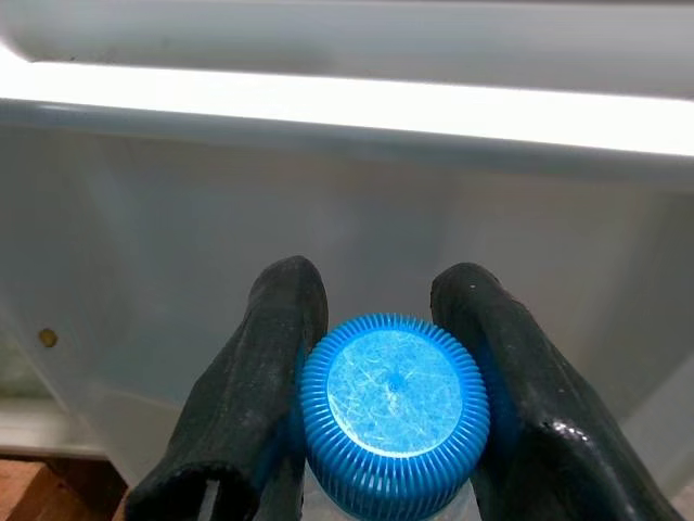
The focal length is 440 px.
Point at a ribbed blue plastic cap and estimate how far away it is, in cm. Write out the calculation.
Pixel: (394, 396)
Edges: (304, 417), (488, 417)
Size in the image = 488 − 304 = 184 px
True size ≈ 2.8 cm
Depth = focal length × true size / size in the image = 440 × 2.8 / 184 = 6.7 cm
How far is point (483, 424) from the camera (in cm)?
6.6
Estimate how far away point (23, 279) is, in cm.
25.5
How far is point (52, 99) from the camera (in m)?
0.157
